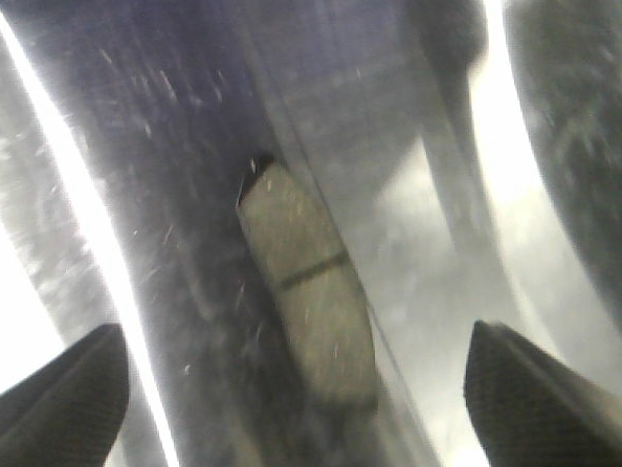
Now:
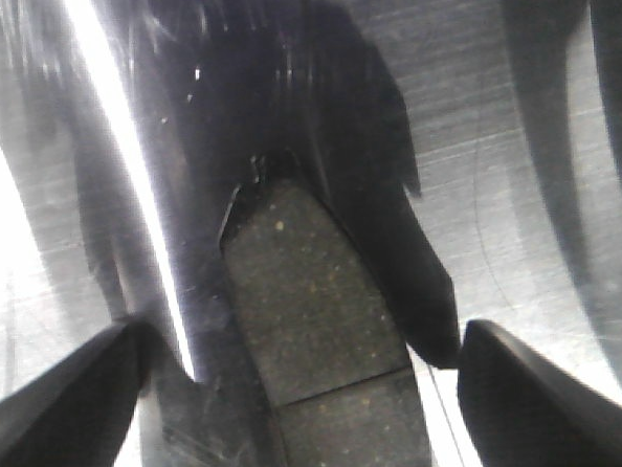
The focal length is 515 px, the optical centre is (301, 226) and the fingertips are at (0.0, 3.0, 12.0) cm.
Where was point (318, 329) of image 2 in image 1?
[295, 237]
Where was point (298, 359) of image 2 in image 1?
[286, 256]
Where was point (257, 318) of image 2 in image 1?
[262, 237]
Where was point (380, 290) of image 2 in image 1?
[326, 213]
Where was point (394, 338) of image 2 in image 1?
[337, 238]
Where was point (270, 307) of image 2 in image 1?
[268, 230]
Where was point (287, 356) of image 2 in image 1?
[280, 254]
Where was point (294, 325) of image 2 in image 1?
[282, 237]
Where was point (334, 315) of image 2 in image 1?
[303, 229]
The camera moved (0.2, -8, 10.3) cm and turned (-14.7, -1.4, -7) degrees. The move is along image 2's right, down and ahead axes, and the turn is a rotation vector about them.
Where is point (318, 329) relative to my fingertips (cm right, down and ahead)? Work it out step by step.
Same point in image 1: (295, 237)
Lens distortion: small
Without the rotation = (295, 237) rotated by (14.7, 1.4, 7) degrees = (315, 103)
Shift in y = 103 - 329 = -226 px
Pixels from centre = 103 - 226 = -123 px
Depth = (focal length * move down - pixels from centre * move ahead) / shift = (515 * (-8) - (-123) * 10.3) / (-226) = (-4120 - (-1266.9)) / (-226) = -2853.1 / (-226) = 12.6 cm
Right of the camera = (x - centre x) * depth / focal length = (318 - 301) * 12.6 / 515 = 0.4 cm
Down from the camera = (y - centre y) * depth / focal length = (329 - 226) * 12.6 / 515 = 2.5 cm
From the fingertips = (right, down, depth) - fingertips = (0.4, 2.5, 12.6) - (0.0, 3.0, 12.0) = (0.4, -0.5, 0.6) cm
Between the fingers? maybe
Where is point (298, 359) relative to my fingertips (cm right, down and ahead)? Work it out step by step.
Same point in image 1: (286, 256)
Lens distortion: small
Without the rotation = (286, 256) rotated by (14.7, 1.4, 7) degrees = (303, 121)
Shift in y = 121 - 359 = -238 px
Pixels from centre = 121 - 226 = -105 px
Depth = (focal length * move down - pixels from centre * move ahead) / shift = (515 * (-8) - (-105) * 10.3) / (-238) = (-4120 - (-1081.5)) / (-238) = -3038.5 / (-238) = 12.8 cm
Right of the camera = (x - centre x) * depth / focal length = (298 - 301) * 12.8 / 515 = -0.1 cm
Down from the camera = (y - centre y) * depth / focal length = (359 - 226) * 12.8 / 515 = 3.3 cm
From the fingertips = (right, down, depth) - fingertips = (-0.1, 3.3, 12.8) - (0.0, 3.0, 12.0) = (-0.1, 0.3, 0.8) cm
Between the fingers? maybe
